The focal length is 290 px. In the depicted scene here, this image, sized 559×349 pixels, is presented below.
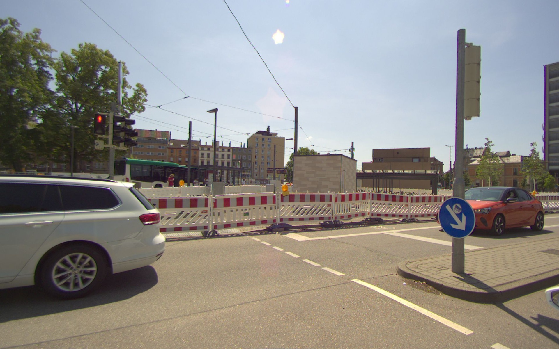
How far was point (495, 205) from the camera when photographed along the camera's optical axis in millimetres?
8593

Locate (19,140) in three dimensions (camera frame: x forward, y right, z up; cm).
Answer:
(3516, -3211, 423)

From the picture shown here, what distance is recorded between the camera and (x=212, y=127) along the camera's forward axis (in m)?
13.6

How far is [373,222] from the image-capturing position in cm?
1097

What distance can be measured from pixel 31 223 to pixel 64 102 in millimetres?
51931

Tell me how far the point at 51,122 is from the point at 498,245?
45329 millimetres

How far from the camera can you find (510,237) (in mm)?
7826

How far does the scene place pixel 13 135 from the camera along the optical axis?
114ft

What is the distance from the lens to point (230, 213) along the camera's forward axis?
12.9 meters

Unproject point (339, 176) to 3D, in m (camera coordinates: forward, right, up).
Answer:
(15.02, 3.04, 0.02)

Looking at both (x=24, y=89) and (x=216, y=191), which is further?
(x=24, y=89)

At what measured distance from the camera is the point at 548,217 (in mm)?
13213

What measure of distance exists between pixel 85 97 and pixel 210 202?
45293 mm

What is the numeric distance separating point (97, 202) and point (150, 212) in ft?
2.13

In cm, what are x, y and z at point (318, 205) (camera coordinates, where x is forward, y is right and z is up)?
(1532, 196, -147)

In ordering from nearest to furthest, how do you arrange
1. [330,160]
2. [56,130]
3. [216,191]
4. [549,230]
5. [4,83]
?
[549,230] → [216,191] → [330,160] → [4,83] → [56,130]

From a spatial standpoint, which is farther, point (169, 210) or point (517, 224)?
point (517, 224)

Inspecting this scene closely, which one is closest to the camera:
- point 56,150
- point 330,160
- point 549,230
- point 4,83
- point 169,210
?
point 169,210

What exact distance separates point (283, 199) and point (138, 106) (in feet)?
143

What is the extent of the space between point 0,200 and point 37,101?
4279 centimetres

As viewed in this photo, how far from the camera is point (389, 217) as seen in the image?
44.9 feet

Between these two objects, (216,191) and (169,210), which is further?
(216,191)

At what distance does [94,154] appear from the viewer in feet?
147
